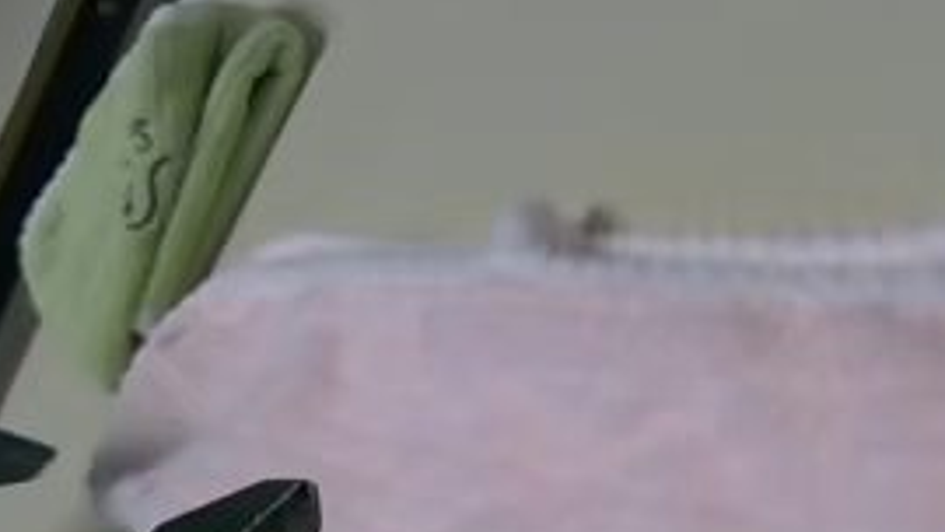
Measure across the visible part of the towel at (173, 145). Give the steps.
Physical size: about 16.9 cm
Edge pixels: (64, 347), (247, 9)
Apparent size = sqrt((247 - 64)^2 + (347 - 9)^2) = 384 px
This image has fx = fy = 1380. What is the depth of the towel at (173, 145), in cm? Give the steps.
Distance from the camera = focal length * physical size / apparent size = 1380 * 16.9 / 384 = 60.7 cm
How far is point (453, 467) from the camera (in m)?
0.340
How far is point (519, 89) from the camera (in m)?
0.417
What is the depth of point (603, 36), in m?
0.389
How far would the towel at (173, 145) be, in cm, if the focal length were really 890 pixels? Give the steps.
Distance from the camera = focal length * physical size / apparent size = 890 * 16.9 / 384 = 39.2 cm
